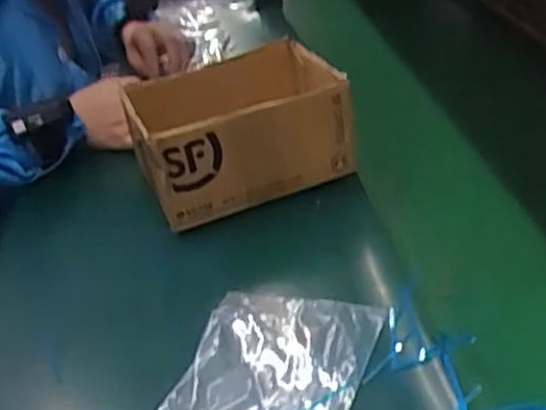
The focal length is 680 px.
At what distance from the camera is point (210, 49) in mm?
1082

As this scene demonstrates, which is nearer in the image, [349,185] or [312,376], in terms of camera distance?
[312,376]

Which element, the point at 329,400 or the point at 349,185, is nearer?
the point at 329,400

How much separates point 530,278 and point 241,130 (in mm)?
283

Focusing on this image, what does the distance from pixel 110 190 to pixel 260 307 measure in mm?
318

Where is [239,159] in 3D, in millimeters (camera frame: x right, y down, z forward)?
(-31, -42, 634)

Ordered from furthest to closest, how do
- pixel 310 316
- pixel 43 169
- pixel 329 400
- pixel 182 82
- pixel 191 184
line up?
pixel 43 169 → pixel 182 82 → pixel 191 184 → pixel 310 316 → pixel 329 400

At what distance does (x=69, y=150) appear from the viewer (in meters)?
0.79

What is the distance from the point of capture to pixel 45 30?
0.84m

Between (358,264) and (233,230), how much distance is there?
14.6cm

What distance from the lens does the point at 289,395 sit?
0.45 metres

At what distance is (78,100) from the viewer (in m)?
0.78

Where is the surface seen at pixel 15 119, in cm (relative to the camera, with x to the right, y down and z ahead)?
(-27.3, -9.1, 73.3)

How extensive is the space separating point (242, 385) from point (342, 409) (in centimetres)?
7.7

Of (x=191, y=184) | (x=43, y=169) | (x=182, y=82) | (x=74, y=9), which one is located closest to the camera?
(x=191, y=184)

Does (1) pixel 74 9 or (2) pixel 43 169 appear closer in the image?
(2) pixel 43 169

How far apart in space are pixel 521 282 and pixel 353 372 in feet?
0.65

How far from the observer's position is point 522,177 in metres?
0.79

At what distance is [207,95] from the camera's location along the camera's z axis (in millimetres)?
661

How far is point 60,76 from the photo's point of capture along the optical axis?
0.88m

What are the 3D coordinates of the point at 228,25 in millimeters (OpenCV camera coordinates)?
(-76, -305, 1160)

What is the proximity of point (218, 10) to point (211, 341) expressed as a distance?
81.1cm

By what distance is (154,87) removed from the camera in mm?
690
